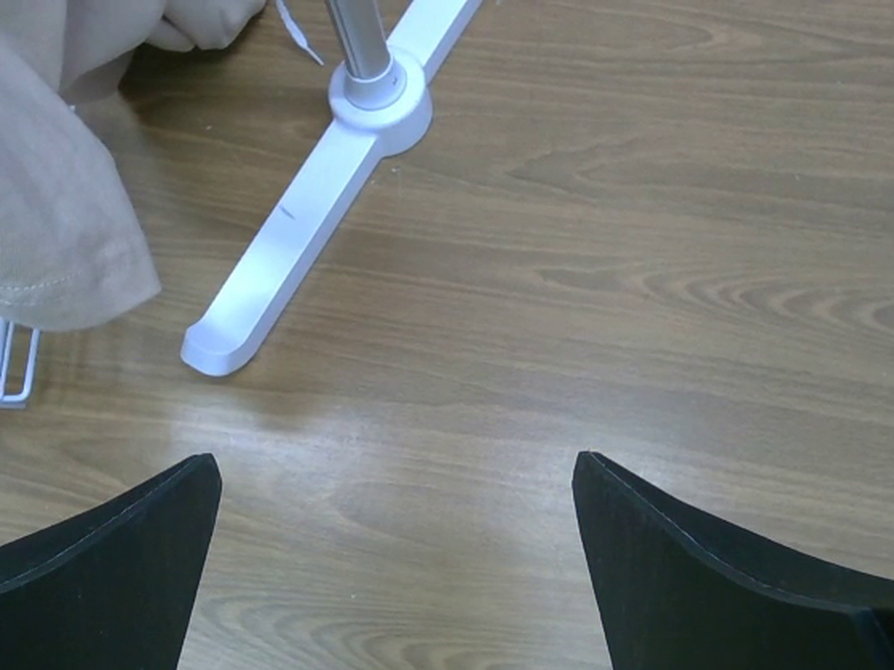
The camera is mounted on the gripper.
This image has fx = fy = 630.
So in this shot, is the white clothes-rail stand at (379,96) right or left of the beige garment at (18,211)? Return JSON. Answer: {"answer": "right"}
Is the gripper's fingertip position short of the beige garment at (18,211) after moving 0.1 metres forward? Return JSON. Answer: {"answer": false}
For the white clothes-rail stand at (379,96) to reach the beige garment at (18,211), which depth direction relative to the camera is needed: farther or closer? Return JSON. Answer: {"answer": "closer"}
Which vertical direction in the frame gets the beige garment at (18,211) over to the white clothes-rail stand at (379,96)? Return JSON. Answer: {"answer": "up"}
